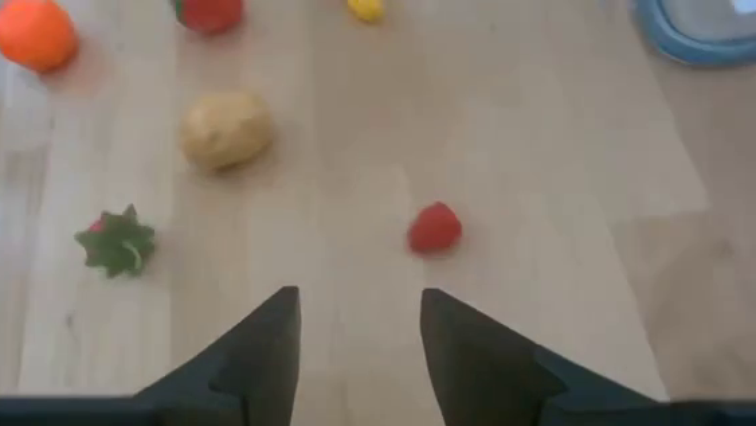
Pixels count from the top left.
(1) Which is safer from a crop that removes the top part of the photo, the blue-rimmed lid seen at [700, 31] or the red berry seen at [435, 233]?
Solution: the red berry
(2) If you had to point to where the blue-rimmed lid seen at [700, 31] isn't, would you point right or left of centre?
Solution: left
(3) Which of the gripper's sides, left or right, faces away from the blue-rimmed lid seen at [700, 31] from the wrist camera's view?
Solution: left
